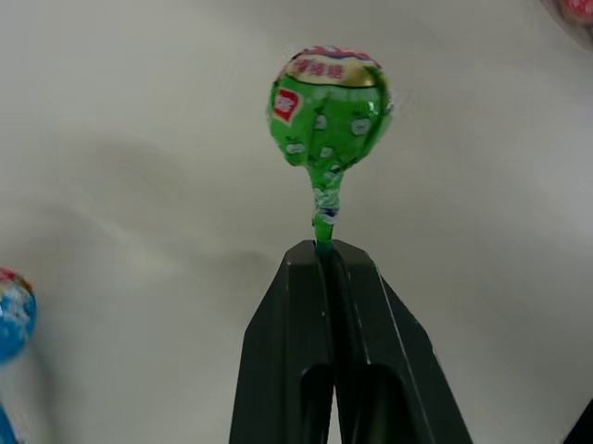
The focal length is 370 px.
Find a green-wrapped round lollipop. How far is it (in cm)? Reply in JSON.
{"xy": [329, 113], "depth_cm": 7.8}
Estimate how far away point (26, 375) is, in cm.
10.2
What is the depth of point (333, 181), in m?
0.086
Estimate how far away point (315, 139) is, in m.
0.081
